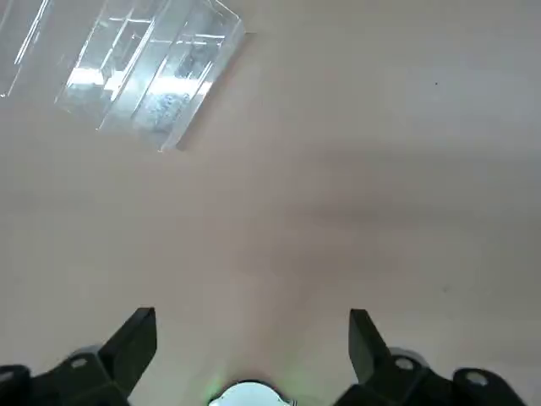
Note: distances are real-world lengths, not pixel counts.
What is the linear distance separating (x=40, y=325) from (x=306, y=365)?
56.9cm

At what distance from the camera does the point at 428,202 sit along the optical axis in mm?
604

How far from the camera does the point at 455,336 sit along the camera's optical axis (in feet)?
2.233

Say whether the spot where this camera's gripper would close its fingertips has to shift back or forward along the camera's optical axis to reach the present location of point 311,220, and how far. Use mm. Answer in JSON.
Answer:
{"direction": "forward", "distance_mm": 459}

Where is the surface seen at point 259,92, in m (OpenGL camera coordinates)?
(-0.020, 0.195, -0.555)

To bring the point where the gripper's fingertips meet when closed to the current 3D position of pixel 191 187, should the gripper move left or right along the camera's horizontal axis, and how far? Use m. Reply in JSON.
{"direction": "left", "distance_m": 0.139}

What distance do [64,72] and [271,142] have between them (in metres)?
0.368

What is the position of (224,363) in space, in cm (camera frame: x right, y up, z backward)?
(-10.3, -33.6, -70.6)

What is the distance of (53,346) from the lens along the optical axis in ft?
2.291

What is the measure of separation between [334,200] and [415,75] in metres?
0.249

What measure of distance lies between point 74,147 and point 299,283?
1.602 ft

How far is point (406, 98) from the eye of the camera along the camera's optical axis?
1.819ft

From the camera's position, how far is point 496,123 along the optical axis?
0.564m

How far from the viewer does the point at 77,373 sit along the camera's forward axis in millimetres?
92

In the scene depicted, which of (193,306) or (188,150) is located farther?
(193,306)

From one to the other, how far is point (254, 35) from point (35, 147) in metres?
0.434

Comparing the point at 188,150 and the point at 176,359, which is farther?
the point at 176,359

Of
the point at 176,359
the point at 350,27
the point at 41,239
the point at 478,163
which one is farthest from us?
the point at 176,359

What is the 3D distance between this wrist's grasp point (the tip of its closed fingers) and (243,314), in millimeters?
545

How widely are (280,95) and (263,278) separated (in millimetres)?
346

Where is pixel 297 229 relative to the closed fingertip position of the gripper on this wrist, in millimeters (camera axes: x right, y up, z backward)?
(56, 9, -465)

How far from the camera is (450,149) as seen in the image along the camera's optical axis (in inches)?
22.71

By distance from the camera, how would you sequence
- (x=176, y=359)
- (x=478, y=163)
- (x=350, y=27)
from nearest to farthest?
(x=350, y=27), (x=478, y=163), (x=176, y=359)

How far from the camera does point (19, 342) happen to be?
2.284 feet

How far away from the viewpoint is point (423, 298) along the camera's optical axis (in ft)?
2.155

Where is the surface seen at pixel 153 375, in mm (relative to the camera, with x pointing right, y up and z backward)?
(-261, -371, -718)

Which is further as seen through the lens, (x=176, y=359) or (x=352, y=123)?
(x=176, y=359)
